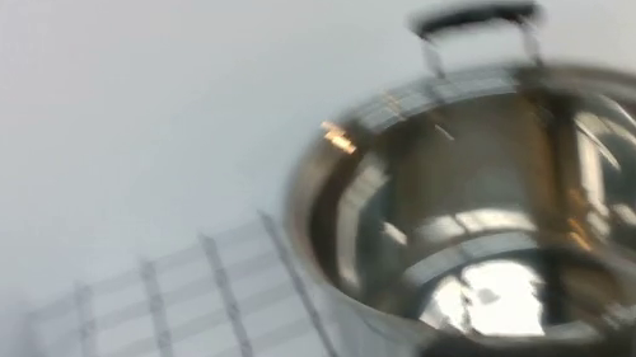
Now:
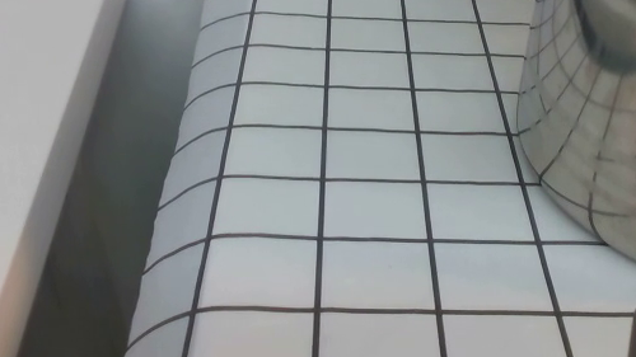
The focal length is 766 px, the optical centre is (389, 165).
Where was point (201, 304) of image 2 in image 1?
out of view
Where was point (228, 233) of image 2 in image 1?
out of view
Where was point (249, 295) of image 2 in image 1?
out of view
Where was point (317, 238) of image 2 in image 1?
out of view
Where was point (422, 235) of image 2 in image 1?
out of view
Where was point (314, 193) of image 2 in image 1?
out of view
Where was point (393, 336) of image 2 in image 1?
out of view
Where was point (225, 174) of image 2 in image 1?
out of view
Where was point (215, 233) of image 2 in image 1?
out of view
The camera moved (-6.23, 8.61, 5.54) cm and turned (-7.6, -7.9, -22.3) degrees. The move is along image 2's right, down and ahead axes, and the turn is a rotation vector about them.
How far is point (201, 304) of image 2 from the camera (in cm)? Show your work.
In image 1: out of view, so can't triangulate
Estimated depth ~ 31.2 cm
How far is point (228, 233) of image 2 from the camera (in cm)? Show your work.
In image 1: out of view, so can't triangulate
Estimated depth ~ 34.2 cm
